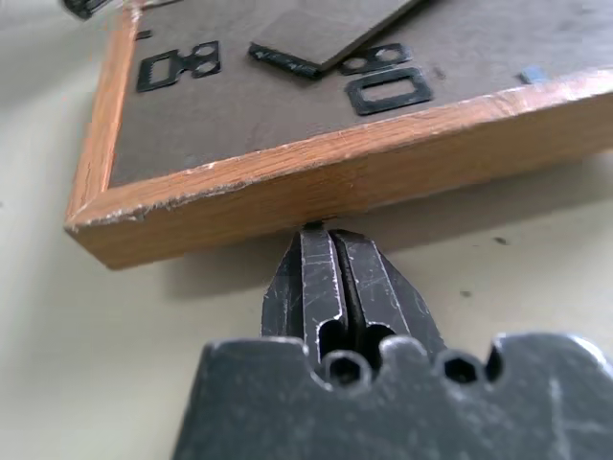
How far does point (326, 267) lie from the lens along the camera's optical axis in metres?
0.08

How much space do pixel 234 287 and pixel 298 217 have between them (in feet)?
0.12

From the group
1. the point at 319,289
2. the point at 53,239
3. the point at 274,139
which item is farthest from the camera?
the point at 53,239

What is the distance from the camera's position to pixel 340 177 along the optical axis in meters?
0.09

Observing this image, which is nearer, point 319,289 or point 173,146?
point 319,289

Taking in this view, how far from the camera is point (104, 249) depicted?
3.63 inches

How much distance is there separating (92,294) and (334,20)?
118 millimetres

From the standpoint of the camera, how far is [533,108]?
3.24 inches

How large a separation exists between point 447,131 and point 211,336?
0.269 ft

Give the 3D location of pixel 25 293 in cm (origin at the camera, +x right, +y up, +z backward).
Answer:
(-9.2, -2.1, -12.4)

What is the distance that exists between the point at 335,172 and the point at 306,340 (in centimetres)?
4.0

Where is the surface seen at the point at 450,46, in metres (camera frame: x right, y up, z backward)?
(0.044, 0.054, -0.111)

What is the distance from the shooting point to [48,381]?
0.347 feet

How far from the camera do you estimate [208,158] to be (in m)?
0.10

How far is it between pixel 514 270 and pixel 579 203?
3.2 cm

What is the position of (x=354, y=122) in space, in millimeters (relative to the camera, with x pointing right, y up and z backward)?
(14, 27, -96)

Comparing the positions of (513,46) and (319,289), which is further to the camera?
(513,46)

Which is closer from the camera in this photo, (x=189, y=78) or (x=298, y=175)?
(x=298, y=175)

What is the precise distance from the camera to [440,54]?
0.358 feet

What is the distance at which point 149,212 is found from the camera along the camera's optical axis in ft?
0.28

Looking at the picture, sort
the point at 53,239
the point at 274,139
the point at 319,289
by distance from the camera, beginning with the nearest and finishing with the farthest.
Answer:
1. the point at 319,289
2. the point at 274,139
3. the point at 53,239

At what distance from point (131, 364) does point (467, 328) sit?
9.3 centimetres

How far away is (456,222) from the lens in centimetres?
11.6
